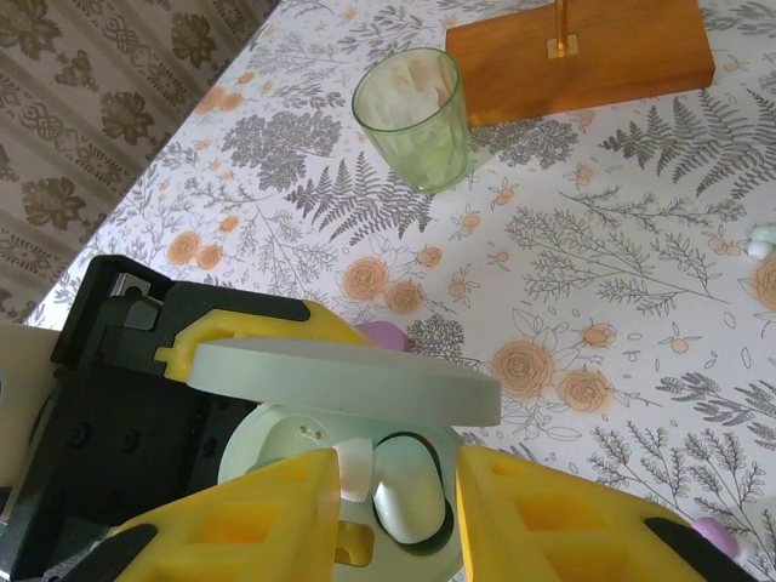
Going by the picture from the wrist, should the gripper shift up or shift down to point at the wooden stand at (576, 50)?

up

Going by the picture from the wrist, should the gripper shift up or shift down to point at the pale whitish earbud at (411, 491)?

down

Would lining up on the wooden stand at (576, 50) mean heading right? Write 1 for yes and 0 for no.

1

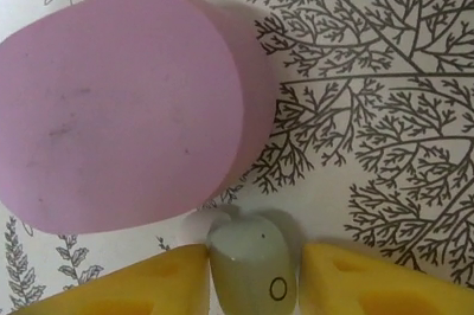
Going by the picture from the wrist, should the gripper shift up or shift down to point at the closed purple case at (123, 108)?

up

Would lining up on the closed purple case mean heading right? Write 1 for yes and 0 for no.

0

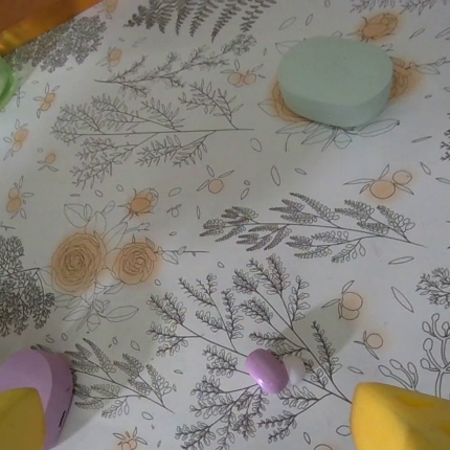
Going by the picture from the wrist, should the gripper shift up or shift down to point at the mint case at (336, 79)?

up

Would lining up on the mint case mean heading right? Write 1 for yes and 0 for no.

1

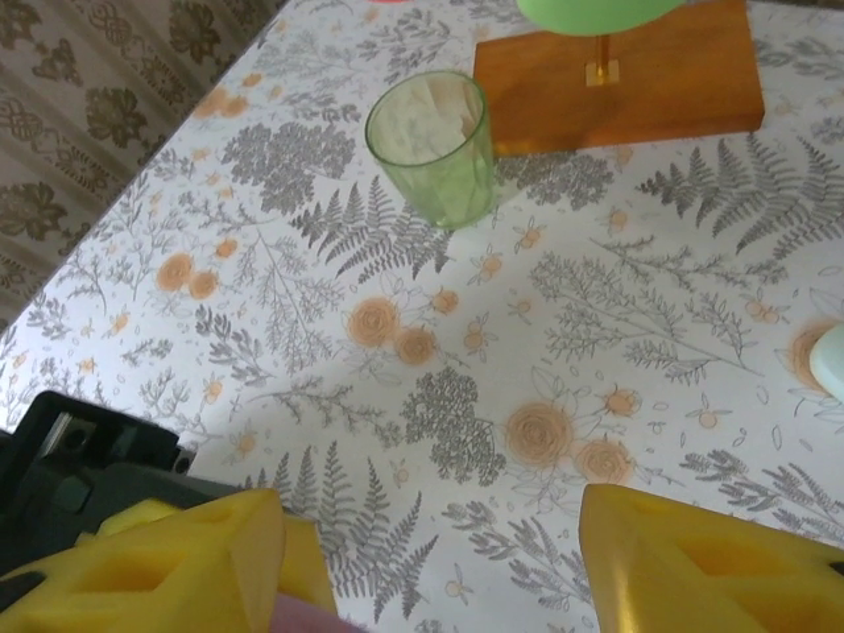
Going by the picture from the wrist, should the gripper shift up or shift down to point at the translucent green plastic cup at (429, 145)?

up

